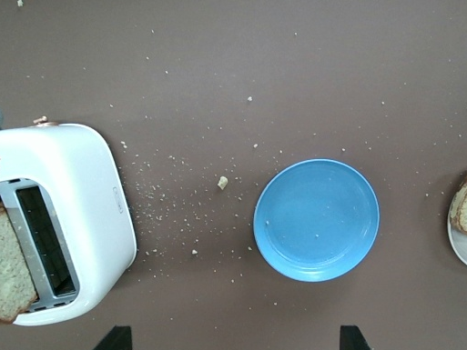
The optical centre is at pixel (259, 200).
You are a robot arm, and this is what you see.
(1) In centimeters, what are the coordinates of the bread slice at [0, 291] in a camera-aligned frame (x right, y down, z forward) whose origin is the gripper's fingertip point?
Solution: -24.5, 2.8, 18.0
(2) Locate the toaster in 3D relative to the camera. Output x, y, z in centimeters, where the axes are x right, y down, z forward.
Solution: -21.8, -3.0, 36.6
